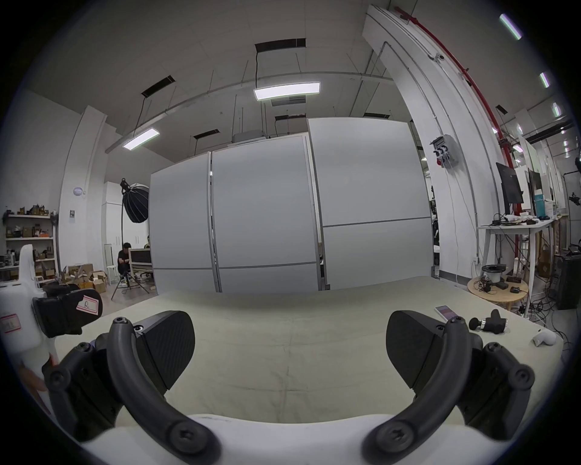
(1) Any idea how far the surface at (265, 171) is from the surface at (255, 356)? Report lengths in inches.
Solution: ~58.3 in
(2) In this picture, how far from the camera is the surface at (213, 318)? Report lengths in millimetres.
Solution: Roughly 746 mm.
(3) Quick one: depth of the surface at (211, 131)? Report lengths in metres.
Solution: The camera is 6.059 m from the surface at (211, 131).
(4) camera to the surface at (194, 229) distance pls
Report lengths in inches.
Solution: Its depth is about 63.4 in.
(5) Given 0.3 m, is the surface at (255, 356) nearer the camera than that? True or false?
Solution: false
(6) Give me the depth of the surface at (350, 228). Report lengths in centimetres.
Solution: About 147.3 cm.
